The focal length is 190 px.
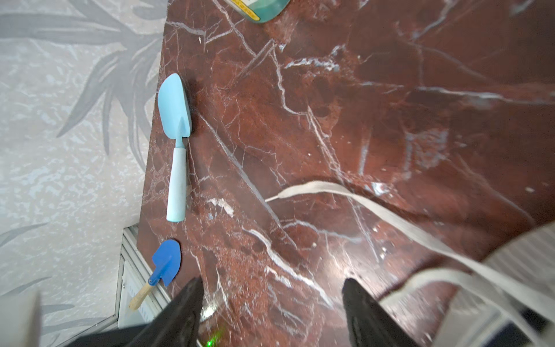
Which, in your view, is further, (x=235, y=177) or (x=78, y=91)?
(x=78, y=91)

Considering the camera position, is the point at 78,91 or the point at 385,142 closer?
the point at 385,142

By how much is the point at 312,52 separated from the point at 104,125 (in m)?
0.391

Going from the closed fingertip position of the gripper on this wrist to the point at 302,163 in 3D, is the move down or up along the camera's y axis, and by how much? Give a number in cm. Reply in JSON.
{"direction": "up", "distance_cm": 6.1}

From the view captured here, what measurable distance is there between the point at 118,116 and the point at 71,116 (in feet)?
0.215

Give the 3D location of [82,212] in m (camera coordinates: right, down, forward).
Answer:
(-0.380, 0.071, 0.395)

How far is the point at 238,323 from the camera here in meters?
0.268

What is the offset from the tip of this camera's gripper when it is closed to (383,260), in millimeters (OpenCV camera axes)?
(94, 16, 67)

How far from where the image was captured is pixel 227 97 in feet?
0.811

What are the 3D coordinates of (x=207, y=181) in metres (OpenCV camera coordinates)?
(-0.090, 0.009, 0.281)

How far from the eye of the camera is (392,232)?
15.6 cm

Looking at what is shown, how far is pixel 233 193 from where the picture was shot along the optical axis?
0.255 m

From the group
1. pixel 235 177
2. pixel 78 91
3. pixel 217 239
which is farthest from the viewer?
pixel 78 91

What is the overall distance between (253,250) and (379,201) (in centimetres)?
15.4

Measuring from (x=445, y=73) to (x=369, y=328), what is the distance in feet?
0.507

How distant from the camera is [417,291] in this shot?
0.150m

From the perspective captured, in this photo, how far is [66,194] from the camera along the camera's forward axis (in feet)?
1.199

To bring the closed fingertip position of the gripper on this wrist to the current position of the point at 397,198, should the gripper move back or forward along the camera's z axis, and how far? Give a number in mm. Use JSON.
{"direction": "forward", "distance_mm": 58}

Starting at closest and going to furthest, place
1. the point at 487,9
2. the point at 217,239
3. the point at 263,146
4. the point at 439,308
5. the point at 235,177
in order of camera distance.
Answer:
the point at 487,9, the point at 439,308, the point at 263,146, the point at 235,177, the point at 217,239

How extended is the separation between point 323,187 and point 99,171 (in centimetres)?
44.0

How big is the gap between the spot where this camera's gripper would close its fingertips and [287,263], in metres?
0.129

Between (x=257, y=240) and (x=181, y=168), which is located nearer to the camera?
(x=257, y=240)

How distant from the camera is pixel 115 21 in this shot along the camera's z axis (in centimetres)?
31.5

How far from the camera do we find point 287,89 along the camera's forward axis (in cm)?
19.9

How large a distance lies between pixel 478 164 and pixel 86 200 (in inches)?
22.52

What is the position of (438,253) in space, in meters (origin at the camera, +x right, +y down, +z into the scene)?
(0.121, 0.053, 0.141)

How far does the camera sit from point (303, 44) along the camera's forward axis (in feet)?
0.610
